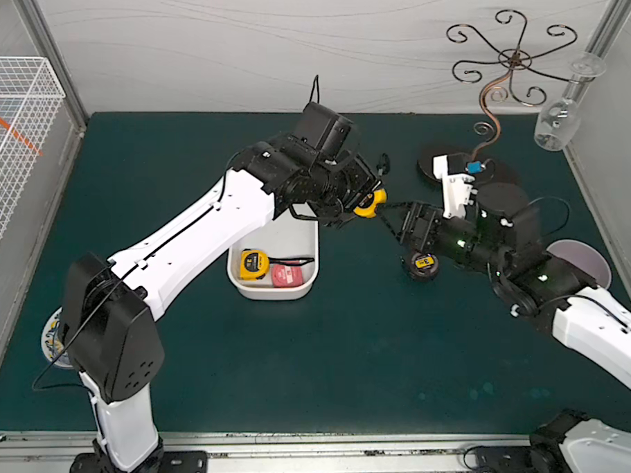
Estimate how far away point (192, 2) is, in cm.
104.0
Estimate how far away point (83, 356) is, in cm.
48.5
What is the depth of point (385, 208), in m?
0.739
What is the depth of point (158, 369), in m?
0.503
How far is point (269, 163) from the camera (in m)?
0.583
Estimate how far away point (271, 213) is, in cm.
57.2
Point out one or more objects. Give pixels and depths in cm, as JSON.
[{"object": "clear wine glass", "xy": [553, 123], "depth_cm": 90.2}]
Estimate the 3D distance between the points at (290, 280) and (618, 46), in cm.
84.4
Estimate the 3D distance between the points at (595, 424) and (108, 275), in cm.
62.4
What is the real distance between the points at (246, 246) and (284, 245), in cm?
7.5
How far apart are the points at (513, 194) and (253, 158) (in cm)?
31.3
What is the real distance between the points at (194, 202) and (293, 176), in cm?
11.4
